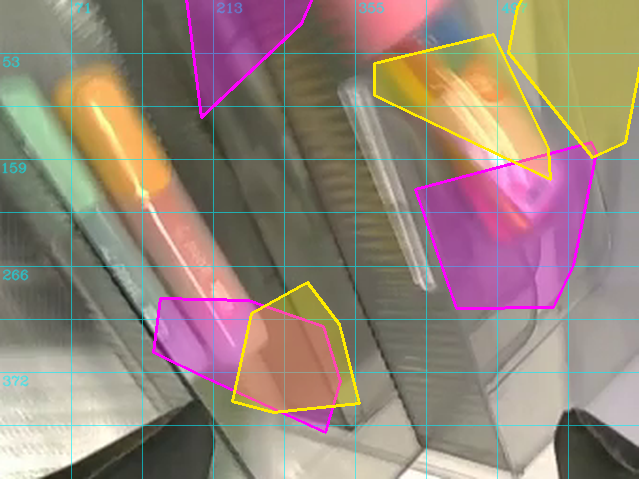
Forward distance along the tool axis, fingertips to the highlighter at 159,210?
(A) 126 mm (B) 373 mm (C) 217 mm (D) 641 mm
(A) 126 mm

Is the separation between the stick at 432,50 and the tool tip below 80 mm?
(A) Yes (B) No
(B) No

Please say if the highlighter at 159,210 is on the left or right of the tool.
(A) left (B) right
(A) left

